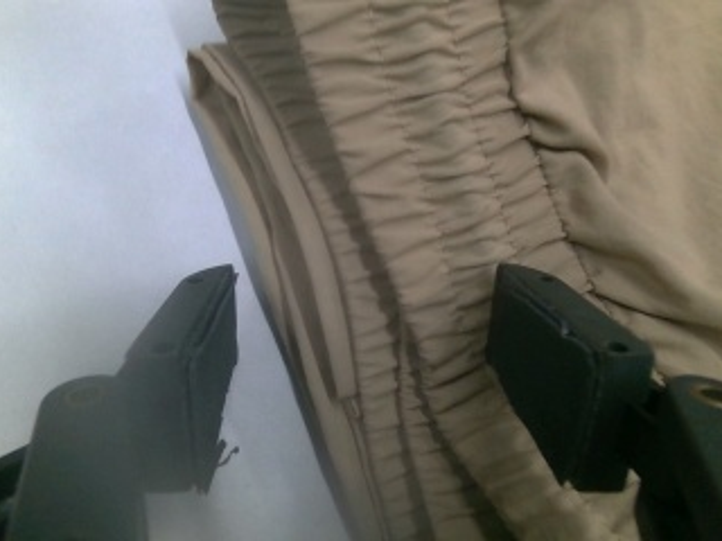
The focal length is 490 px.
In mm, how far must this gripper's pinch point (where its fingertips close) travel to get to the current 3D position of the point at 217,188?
45

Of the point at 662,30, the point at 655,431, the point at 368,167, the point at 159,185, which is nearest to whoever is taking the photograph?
the point at 655,431

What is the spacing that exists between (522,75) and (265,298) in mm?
69

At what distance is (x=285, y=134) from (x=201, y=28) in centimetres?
7.0

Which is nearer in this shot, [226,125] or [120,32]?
[226,125]

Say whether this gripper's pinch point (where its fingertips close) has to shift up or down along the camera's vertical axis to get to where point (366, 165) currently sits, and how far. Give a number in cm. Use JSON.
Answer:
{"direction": "up", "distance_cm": 2.4}

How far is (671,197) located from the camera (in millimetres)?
109

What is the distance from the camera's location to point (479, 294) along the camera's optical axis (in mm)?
90

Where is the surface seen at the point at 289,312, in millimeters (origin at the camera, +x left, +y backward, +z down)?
(14, -95, 8)

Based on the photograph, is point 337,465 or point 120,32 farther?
point 120,32

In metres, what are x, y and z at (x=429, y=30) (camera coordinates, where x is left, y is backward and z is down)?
(-0.012, -0.087, -0.042)

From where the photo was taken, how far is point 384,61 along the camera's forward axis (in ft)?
0.28

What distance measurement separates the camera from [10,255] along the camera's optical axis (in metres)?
0.10

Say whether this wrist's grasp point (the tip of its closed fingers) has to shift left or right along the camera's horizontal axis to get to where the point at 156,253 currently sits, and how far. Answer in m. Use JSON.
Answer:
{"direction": "left", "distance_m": 0.047}

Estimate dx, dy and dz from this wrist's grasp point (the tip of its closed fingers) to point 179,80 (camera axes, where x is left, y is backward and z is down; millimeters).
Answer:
(48, -16, -58)

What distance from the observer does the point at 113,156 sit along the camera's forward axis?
0.381ft

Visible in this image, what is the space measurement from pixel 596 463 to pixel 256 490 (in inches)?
2.55

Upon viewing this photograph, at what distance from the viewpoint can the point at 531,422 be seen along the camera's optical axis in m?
0.08

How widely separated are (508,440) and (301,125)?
67 millimetres

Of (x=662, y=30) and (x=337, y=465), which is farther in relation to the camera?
(x=662, y=30)

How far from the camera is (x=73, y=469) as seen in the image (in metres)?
0.05

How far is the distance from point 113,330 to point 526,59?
10.1cm

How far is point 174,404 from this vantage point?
0.210 ft

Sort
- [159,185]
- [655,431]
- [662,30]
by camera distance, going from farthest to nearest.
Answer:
[662,30] → [159,185] → [655,431]

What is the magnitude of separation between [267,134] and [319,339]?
4.0 centimetres

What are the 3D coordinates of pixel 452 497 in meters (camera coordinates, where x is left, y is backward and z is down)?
(-0.016, -0.086, 0.039)

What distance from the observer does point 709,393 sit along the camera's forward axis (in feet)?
0.21
